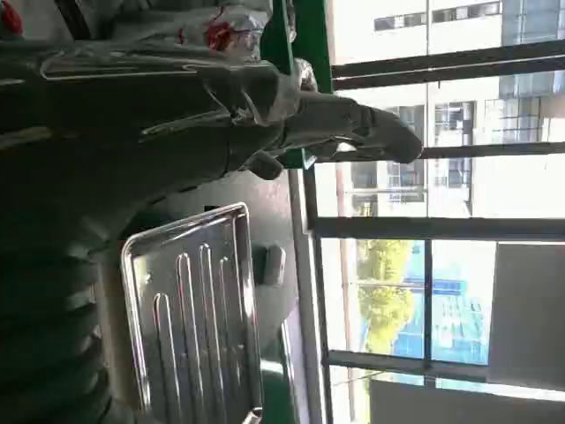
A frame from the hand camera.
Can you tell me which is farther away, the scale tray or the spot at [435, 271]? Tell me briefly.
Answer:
The spot at [435, 271] sits farther back.
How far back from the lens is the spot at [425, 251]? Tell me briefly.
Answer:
Its depth is about 7.1 feet.
